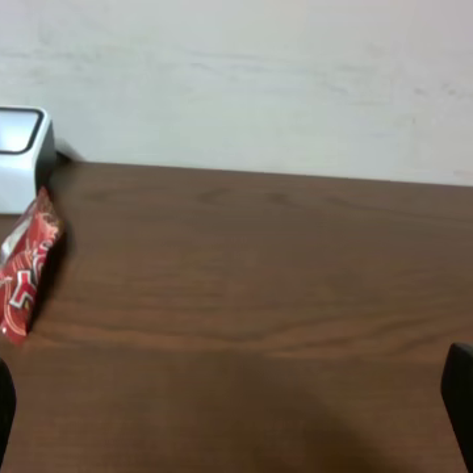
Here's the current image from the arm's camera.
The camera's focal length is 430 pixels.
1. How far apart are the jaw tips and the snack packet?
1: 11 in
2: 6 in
1
